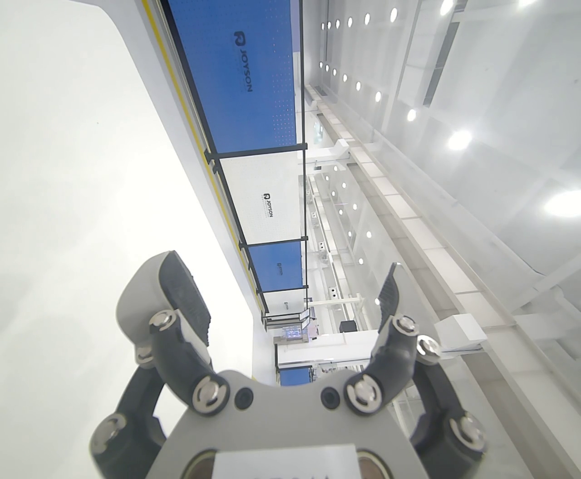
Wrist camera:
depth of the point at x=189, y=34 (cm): 154
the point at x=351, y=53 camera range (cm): 688
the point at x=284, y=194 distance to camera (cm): 252
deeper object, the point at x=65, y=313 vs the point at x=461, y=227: point at x=461, y=227
